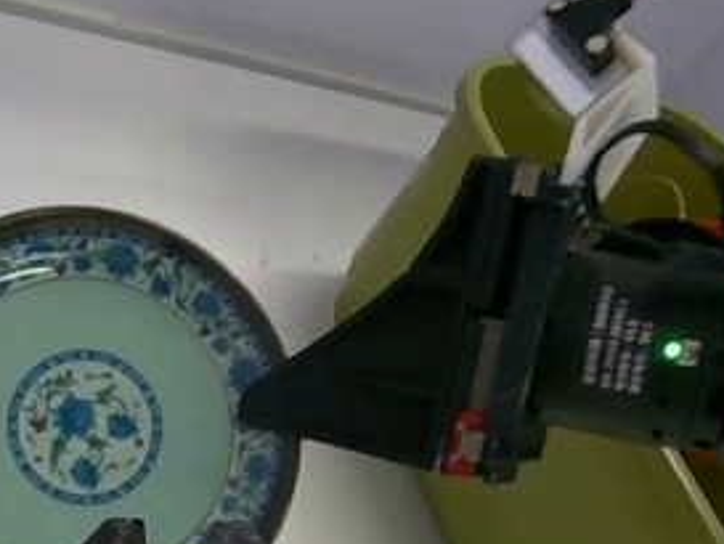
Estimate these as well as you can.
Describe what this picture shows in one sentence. A black robot gripper reaches over the edge of a blue floral plate on a white surface, with a green bin behind it.
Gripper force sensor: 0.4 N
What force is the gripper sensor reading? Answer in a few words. 0.4 N
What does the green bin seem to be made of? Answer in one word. Plastic
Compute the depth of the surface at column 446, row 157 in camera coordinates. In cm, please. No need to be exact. 56
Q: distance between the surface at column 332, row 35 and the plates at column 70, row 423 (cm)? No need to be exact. 56
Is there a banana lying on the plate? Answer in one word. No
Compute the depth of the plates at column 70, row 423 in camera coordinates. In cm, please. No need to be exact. 34
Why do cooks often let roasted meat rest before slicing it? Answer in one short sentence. Resting helps the meat hold on to its juices when it is cut.
